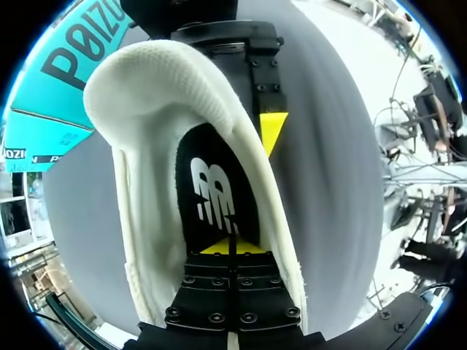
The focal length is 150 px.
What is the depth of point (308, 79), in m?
0.135
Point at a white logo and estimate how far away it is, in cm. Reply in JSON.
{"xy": [211, 185], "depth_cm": 11.3}
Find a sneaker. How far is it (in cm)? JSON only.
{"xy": [195, 178], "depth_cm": 11.3}
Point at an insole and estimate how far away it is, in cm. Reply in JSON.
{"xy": [217, 208], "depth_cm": 11.4}
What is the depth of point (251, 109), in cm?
13.6
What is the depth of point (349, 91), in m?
0.134
